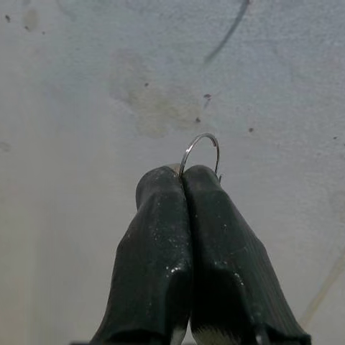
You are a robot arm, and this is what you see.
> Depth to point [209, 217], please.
6.8 cm
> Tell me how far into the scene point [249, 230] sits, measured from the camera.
6.8 cm
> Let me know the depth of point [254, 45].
27.1 cm
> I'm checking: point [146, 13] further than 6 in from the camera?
yes
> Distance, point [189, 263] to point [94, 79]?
34.0 cm
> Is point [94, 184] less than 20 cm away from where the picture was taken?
no
